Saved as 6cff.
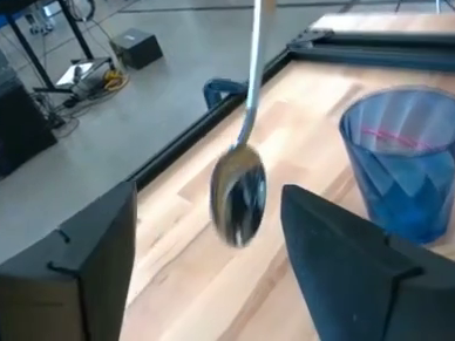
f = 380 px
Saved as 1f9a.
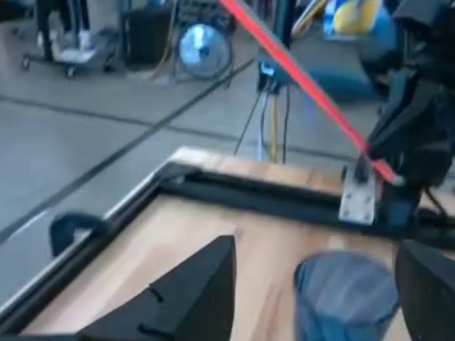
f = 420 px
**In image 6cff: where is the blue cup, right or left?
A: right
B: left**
A

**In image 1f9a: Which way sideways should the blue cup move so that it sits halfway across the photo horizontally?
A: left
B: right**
A

